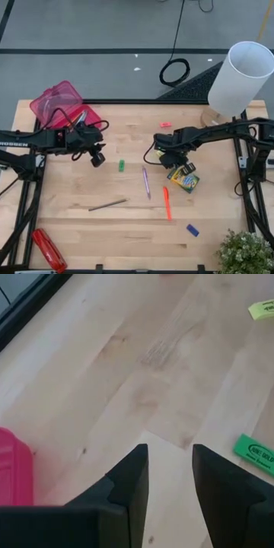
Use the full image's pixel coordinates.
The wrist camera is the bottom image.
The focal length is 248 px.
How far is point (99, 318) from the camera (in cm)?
30.8
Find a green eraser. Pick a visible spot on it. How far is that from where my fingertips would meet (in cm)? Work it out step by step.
Where the fingertips would meet: at (171, 456), depth ≈ 11.0 cm
Green eraser: at (261, 455), depth ≈ 21.8 cm
Ahead = object depth − fingertip depth = 21.8 − 11.0 = 10.8 cm
Right of the fingertips ≈ 9.0 cm
Down from the fingertips ≈ 1.8 cm
Total distance = √(ahead² + right² + down²) = √(10.8² + 9.0² + 1.8²) = 14.2 cm
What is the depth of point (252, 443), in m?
0.222
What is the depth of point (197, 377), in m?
0.262
